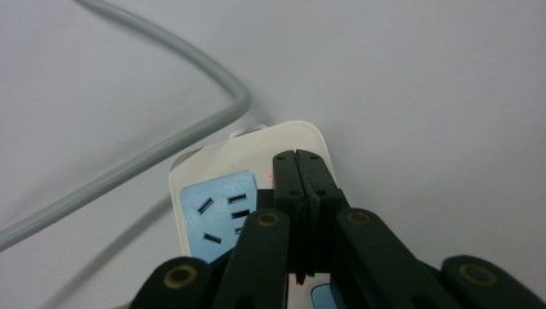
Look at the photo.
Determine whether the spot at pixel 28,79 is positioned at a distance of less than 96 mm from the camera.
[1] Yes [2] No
2
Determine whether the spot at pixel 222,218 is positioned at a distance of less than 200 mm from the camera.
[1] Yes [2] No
1
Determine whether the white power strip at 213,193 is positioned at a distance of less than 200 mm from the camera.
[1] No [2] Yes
2
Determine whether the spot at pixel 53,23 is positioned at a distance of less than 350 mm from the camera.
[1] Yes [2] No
1
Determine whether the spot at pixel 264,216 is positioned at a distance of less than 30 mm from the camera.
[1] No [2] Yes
1
